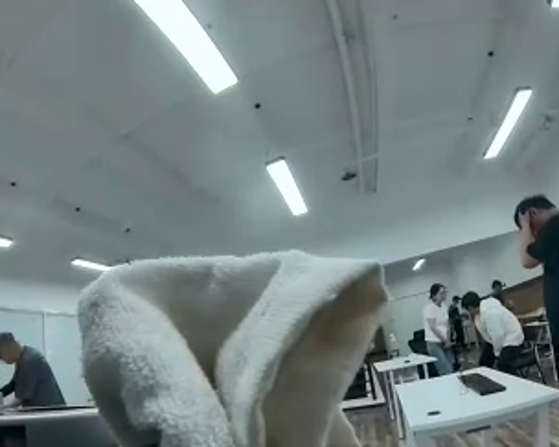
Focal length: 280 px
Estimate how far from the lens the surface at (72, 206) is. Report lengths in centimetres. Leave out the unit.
356.7
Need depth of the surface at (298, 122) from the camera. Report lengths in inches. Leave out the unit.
134.1
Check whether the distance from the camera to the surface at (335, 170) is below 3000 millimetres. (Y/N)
N
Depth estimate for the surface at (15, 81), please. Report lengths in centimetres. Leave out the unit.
186.5
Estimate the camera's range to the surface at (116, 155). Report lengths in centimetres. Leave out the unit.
311.5
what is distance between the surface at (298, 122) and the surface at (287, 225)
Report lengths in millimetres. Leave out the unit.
2031
